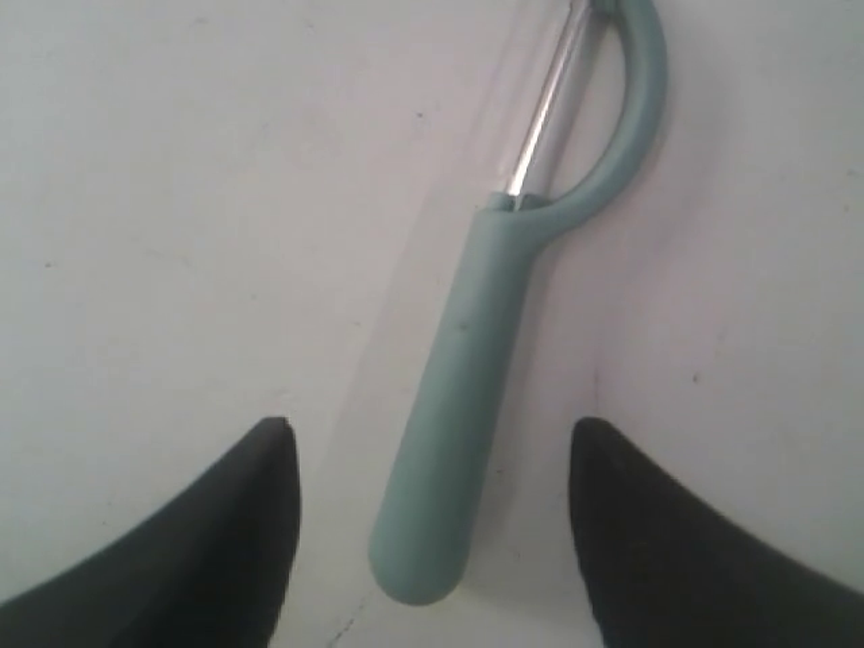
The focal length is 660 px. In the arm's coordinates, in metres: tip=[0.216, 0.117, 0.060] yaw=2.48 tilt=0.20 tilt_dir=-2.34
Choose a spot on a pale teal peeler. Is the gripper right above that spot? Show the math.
Pale teal peeler: at (473, 366)
Going straight down, the gripper lands at: (420, 401)
Error right in the picture ≈ 0.013 m
Error up in the picture ≈ 0.010 m
Picture right, in the arm's axes = (cos(yaw), sin(yaw)) = (cos(2.48), sin(2.48)) = (-0.789, 0.614)
Picture up, in the arm's axes = (-sin(yaw), cos(yaw)) = (-0.614, -0.789)
Move = error right × picture right + error up × picture up = 0.013 × (-0.789, 0.614) + 0.010 × (-0.614, -0.789) = (-0.016, 0.000) m
Goal = tip + move = (0.216, 0.117) + (-0.016, 0.000) = (0.200, 0.117) m
Distance to move = √((-0.016)² + 0.000²) = 0.016 m
Lined up (within 0.02 m)? 0.016 < 0.02, so yes
